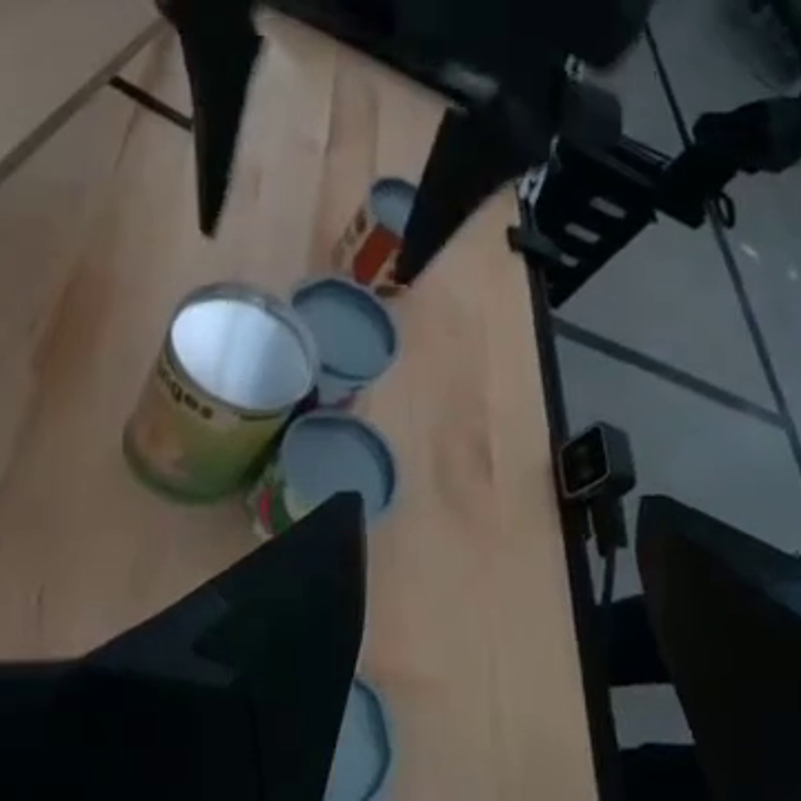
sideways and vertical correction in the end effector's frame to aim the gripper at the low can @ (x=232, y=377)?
left: 103 millimeters, down: 37 millimeters
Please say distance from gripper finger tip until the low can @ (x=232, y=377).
around 226 millimeters
